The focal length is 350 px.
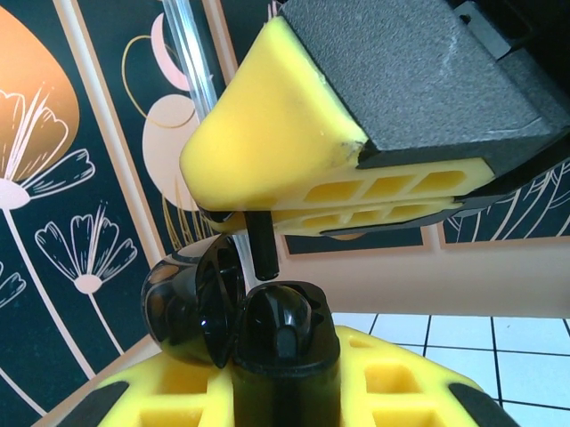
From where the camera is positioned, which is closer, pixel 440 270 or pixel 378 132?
pixel 378 132

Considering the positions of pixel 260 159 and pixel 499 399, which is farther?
pixel 499 399

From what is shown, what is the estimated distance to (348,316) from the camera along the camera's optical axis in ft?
2.385

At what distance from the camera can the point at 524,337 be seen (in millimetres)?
541

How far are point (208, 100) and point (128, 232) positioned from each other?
35.8cm

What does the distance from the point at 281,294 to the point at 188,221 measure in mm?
705

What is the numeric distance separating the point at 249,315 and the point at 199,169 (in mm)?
32

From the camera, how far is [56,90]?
0.535 meters

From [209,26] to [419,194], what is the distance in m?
0.809

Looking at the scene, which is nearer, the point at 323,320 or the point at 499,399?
the point at 323,320

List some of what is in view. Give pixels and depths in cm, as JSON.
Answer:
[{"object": "upright black charging case", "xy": [285, 325], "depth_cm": 6.3}, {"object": "black earbud", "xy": [260, 245], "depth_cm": 8.5}]

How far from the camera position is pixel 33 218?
488 millimetres

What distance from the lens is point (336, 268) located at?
80.6 cm

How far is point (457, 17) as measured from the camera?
68mm

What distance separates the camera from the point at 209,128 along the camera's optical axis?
2.92 inches

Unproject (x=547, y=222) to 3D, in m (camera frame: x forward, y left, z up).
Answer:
(0.593, -0.449, -0.013)

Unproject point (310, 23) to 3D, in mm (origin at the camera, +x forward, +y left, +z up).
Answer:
(66, -5, 36)

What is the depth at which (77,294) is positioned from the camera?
1.735 ft
